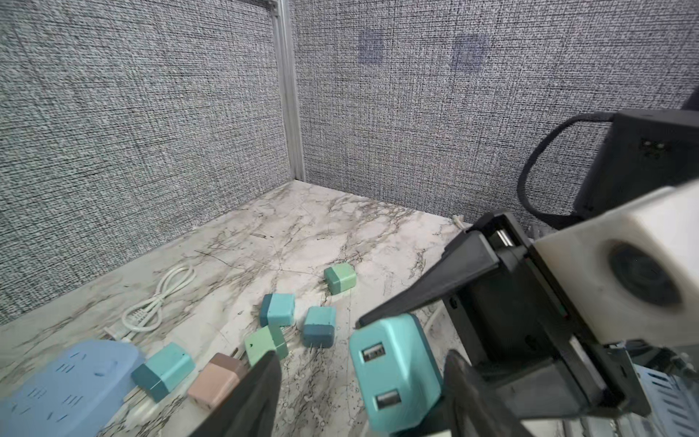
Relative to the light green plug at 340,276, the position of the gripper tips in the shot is lower.
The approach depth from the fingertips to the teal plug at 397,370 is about 0.7 centimetres.
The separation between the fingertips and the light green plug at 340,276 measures 31.4 centimetres.
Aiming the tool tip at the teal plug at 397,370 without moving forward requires 1.7 centimetres right and 1.4 centimetres down.
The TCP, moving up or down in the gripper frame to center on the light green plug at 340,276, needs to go 16.7 centimetres down.
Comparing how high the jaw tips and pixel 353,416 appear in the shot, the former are higher.
